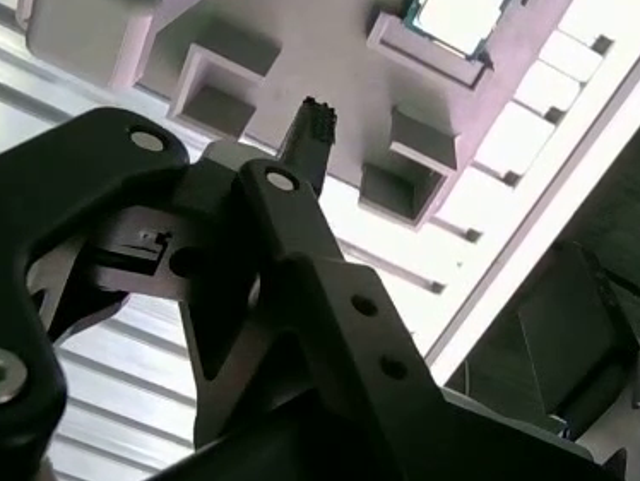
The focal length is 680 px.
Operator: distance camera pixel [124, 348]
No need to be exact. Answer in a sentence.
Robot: I'd estimate 45 centimeters.
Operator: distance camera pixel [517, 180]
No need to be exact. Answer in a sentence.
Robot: I'd estimate 35 centimeters.
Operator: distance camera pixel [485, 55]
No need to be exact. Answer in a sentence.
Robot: I'd estimate 31 centimeters.
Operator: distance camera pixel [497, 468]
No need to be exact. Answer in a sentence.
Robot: I'd estimate 7 centimeters.
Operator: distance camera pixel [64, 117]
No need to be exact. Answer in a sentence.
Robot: I'd estimate 37 centimeters.
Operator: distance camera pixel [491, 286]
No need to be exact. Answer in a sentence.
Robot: I'd estimate 39 centimeters.
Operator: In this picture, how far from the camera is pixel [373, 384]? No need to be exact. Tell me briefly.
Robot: Maybe 8 centimeters.
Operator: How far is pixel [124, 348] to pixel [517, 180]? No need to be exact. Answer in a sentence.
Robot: My estimate is 27 centimeters.
